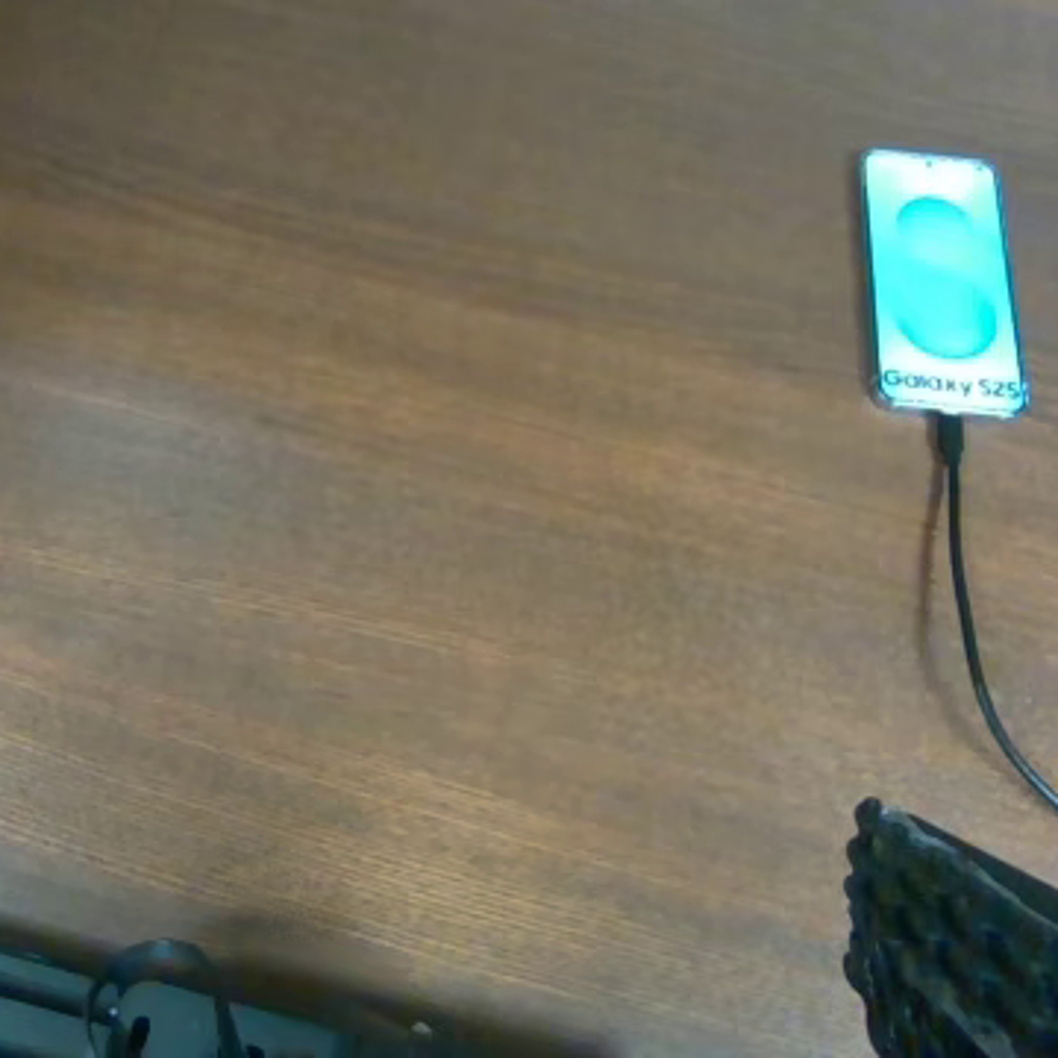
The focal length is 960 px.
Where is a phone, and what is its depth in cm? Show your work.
Location: (947, 348)
Opposite edges: (871, 287), (1009, 279)
Size in pixels = √((1009 − 871)² + (287 − 279)²) = 138 px
True size ≈ 7.1 cm
Distance from the camera = focal length × true size ÷ size in pixels = 960 × 7.1 ÷ 138 = 49.4 cm
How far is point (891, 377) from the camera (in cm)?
44.8
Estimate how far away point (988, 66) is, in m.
0.53
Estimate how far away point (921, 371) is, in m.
0.45
